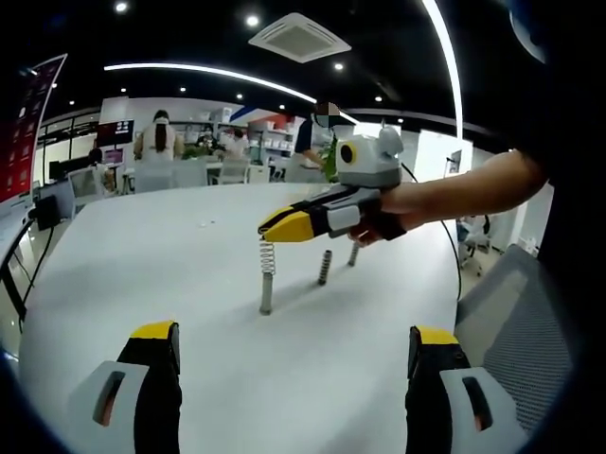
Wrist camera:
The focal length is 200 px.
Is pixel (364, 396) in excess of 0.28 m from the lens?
No

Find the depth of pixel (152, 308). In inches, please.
Roughly 7.7 in from the viewpoint.

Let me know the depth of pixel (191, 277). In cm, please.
It's roughly 27.9 cm from the lens.

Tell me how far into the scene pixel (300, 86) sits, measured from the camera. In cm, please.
Estimated at 389.2 cm.

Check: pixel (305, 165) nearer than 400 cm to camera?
Yes

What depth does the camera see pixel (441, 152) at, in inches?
Pixel (441, 152) sits about 147.3 in away.

